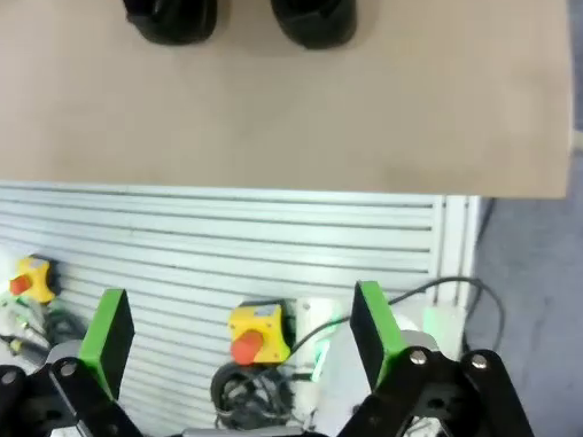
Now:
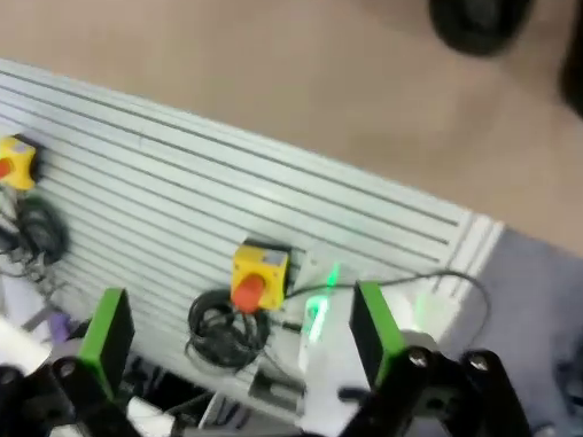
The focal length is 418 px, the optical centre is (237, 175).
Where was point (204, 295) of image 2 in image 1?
[221, 369]
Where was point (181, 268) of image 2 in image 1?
[196, 348]
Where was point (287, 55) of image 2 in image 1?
[204, 111]
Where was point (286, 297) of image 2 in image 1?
[292, 351]
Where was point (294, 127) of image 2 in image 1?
[226, 170]
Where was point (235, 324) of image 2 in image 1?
[258, 392]
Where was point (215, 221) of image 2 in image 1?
[212, 294]
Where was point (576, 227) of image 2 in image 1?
[525, 172]
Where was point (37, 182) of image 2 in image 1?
[57, 295]
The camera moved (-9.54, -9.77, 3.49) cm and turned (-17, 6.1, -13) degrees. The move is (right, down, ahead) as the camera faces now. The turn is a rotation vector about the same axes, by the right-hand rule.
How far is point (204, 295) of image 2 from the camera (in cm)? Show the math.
In image 1: (221, 369)
Lens distortion: too large to triangulate
Depth: about 67.8 cm
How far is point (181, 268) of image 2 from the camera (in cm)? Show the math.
In image 1: (196, 348)
Lens distortion: too large to triangulate
Depth: about 69.7 cm
